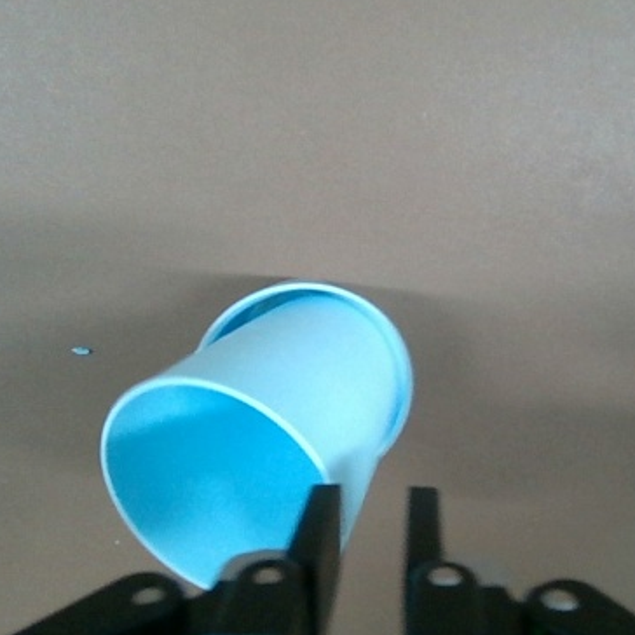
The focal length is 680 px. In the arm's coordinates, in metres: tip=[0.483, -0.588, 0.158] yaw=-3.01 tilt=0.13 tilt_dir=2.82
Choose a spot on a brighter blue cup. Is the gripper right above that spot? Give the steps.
Brighter blue cup: at (288, 402)
Going straight down, the gripper lands at: (364, 473)
Error right in the image: about -0.021 m
Error up in the image: about 0.029 m
Image right, in the arm's axes = (cos(yaw), sin(yaw)) = (cos(-3.01), sin(-3.01)) = (-0.991, -0.131)
Image up, in the arm's axes = (-sin(yaw), cos(yaw)) = (0.131, -0.991)
Move = error right * image right + error up * image up = -0.021 * (-0.991, -0.131) + 0.029 * (0.131, -0.991) = (0.025, -0.026) m
New position = tip + move = (0.483, -0.588) + (0.025, -0.026) = (0.508, -0.614) m
Length of the move = sqrt(0.025^2 + (-0.026)^2) = 0.036 m
Lined up (within 0.02 m)? 0.036 >= 0.02, so no
